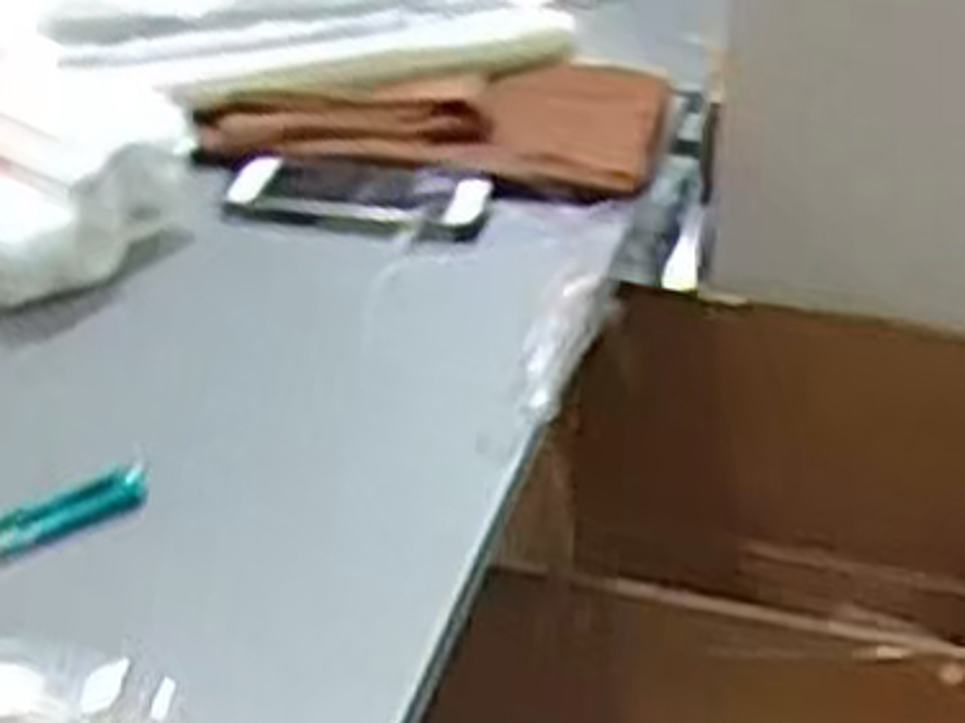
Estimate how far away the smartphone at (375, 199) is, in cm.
104.0
